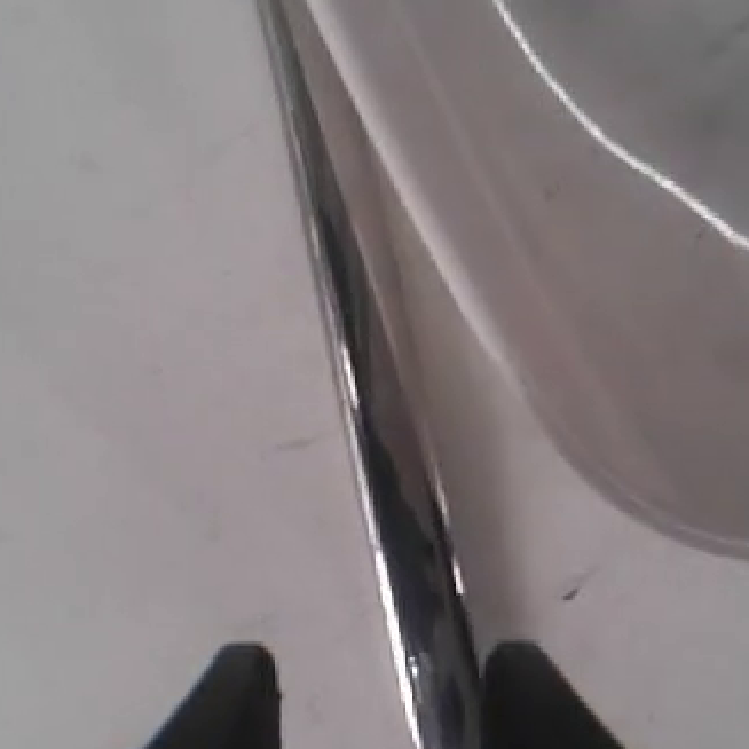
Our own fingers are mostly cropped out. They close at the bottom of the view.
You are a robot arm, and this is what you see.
1. I'm trying to aim at the large white plate at column 736, row 227 — tell me the sideways and up/down shift. Round it.
right: 0.05 m / up: 0.04 m
2. how far forward must the claw go to be level with the large white plate at column 736, row 227
Round it.
~0.05 m
3. What is the distance between the camera and the slim metal utensil at column 381, row 454? Round it.
~0.15 m
